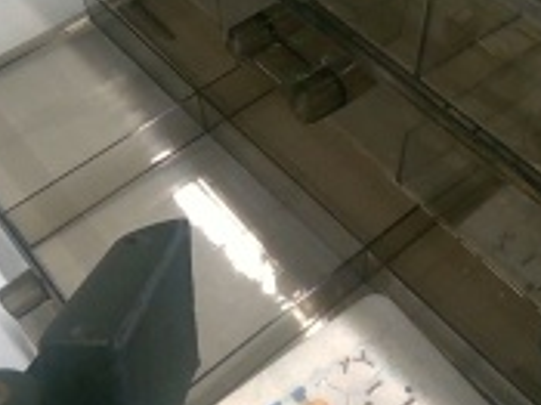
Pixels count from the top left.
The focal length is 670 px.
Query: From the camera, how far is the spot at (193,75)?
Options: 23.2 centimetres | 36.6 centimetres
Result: 23.2 centimetres
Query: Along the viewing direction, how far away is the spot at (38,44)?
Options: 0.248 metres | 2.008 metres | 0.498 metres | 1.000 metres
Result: 0.248 metres
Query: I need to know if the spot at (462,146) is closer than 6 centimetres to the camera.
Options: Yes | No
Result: No
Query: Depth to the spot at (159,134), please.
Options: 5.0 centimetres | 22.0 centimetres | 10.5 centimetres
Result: 22.0 centimetres
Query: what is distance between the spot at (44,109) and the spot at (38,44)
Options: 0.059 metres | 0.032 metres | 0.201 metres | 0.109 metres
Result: 0.032 metres
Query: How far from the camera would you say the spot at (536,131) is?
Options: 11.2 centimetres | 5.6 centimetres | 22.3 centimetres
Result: 11.2 centimetres
